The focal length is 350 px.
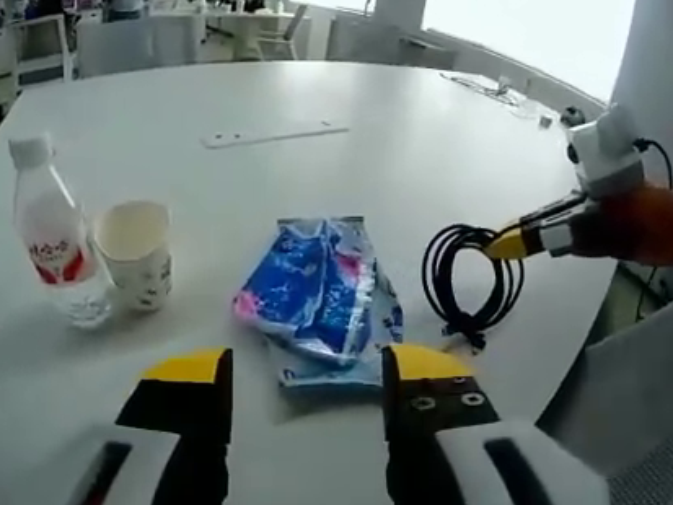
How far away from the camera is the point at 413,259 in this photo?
401 millimetres

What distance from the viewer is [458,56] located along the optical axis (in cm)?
239.8

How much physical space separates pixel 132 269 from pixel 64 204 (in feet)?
0.23

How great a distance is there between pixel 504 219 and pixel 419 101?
594 millimetres

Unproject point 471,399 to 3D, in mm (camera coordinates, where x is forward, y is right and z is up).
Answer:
(84, 37, -42)

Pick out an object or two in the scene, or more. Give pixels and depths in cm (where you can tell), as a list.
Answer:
- round white table (431, 152): 66.0 cm
- paper cup (137, 251)
- clear bottle (51, 233)

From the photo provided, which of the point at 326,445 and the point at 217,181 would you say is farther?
the point at 217,181

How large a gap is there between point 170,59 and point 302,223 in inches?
38.67

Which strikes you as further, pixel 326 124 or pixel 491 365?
pixel 326 124

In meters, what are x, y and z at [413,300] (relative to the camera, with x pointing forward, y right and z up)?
(0.353, 0.080, -0.051)

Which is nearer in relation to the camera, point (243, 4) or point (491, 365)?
point (491, 365)

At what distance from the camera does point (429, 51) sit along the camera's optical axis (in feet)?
7.06

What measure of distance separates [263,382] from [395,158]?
47.1 cm

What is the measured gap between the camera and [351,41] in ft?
6.87

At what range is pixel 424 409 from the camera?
0.269 ft

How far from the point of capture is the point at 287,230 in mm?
369

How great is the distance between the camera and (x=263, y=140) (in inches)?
22.24

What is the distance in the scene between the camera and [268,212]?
41.7 centimetres
